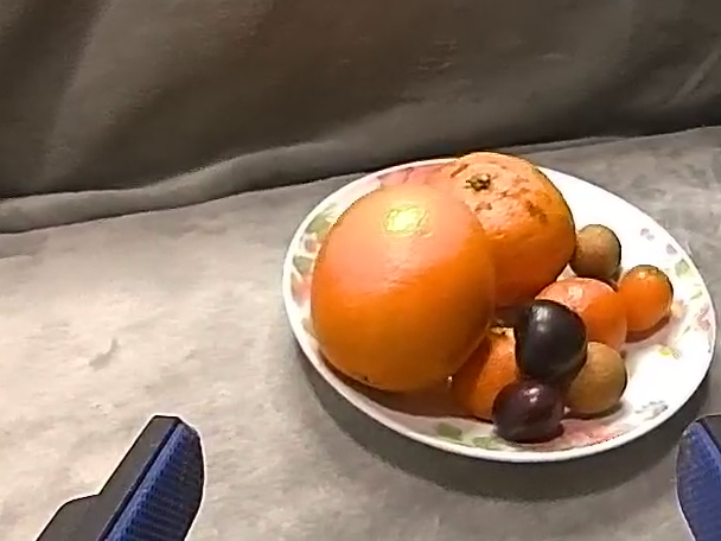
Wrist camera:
[request] If the floral white plate at (668, 364) were nudged toward the picture's centre line, which way would it travel, left or right?
[reply] left
[request] Between saying the floral white plate at (668, 364) is on the photo's right and saying it is on the photo's left, which is accurate, the second or the first?
[reply] the first
[request] Where would you grab the round black fruit at (549, 338), its left or right side, to pull it in toward the middle of the image?
[reply] left
